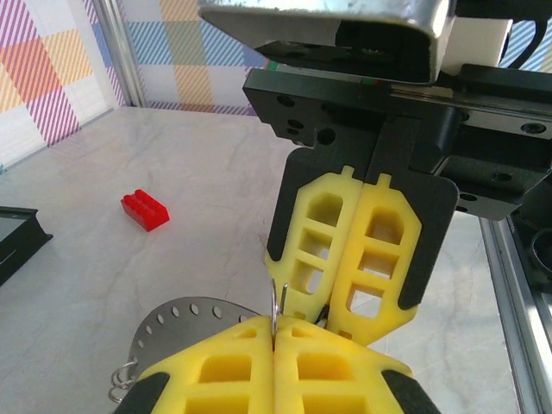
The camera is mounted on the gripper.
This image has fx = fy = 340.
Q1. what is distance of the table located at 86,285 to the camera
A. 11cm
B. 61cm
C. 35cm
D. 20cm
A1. C.

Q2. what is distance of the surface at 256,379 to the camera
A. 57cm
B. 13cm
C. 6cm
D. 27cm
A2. C.

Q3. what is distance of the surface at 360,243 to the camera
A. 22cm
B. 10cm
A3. B.

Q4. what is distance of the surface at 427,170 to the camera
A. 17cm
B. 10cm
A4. B.

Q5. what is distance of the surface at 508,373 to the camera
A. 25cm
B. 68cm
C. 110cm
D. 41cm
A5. A.

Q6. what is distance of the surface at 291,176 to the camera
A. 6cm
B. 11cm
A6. B.

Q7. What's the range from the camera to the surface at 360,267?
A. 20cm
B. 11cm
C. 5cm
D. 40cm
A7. B.

